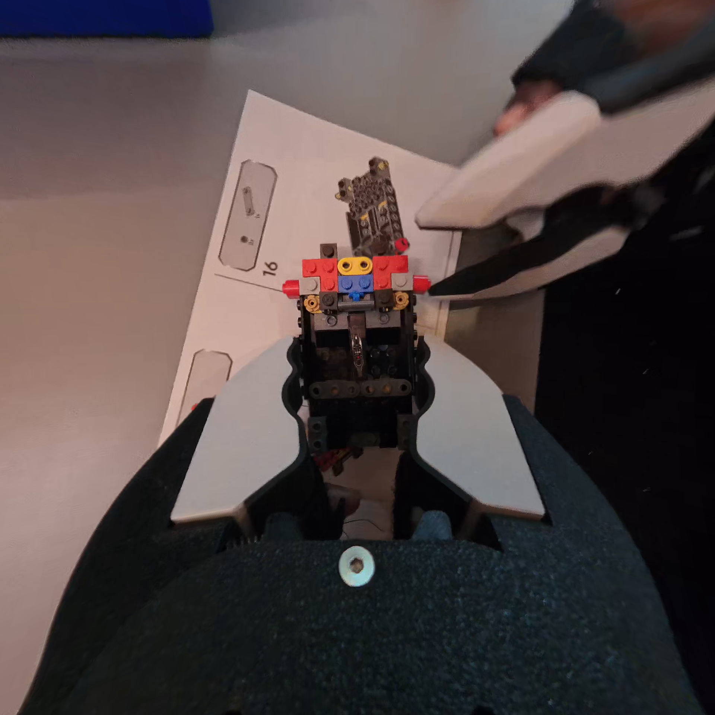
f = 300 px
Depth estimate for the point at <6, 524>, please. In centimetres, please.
Roughly 12 centimetres from the viewpoint.

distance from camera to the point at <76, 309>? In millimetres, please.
The camera is 133 millimetres from the point at <76, 309>.

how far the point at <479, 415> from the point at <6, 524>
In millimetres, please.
Looks like 191 millimetres.

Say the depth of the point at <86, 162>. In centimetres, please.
14 centimetres.

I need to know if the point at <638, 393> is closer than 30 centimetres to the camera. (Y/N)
Y.

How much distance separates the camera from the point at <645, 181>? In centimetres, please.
Close to 12 centimetres.

